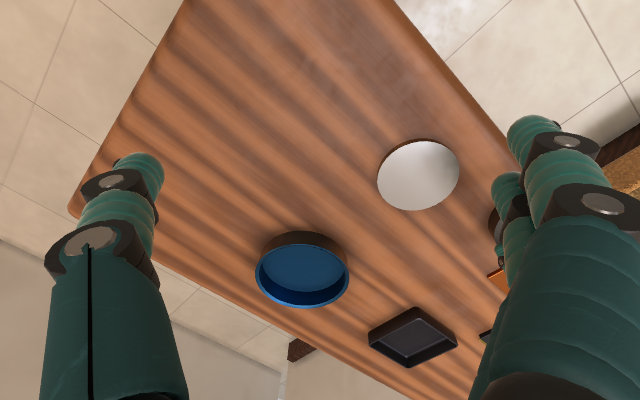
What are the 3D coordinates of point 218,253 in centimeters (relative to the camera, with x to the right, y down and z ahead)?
(-17.3, 9.1, 55.0)

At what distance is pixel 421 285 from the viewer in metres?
0.580

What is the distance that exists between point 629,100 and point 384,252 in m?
1.243

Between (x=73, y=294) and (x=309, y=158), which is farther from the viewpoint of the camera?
(x=309, y=158)

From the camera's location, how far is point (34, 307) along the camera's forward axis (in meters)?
1.559

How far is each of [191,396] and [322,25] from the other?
207.1 centimetres

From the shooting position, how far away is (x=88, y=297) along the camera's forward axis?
0.064 m

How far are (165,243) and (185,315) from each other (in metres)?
1.636

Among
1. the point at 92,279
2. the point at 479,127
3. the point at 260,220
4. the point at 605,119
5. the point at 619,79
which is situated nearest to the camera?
the point at 92,279

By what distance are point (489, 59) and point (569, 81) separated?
30.2 cm

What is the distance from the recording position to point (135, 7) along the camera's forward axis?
102.6 cm

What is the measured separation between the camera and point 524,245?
0.309 feet

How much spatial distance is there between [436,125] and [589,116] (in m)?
1.160

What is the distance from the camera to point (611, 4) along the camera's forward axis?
982 millimetres

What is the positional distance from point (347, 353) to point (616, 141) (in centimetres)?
129.8

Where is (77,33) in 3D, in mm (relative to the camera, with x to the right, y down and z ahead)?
(-809, -556, 1075)

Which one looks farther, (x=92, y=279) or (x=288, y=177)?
(x=288, y=177)

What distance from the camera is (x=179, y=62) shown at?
37.5cm

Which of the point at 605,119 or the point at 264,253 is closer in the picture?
the point at 264,253

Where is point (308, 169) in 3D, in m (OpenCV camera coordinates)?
(-0.016, -0.043, 0.451)

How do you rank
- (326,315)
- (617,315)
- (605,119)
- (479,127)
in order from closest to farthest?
1. (617,315)
2. (479,127)
3. (326,315)
4. (605,119)

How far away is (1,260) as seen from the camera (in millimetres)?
1581

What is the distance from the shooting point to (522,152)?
0.341ft
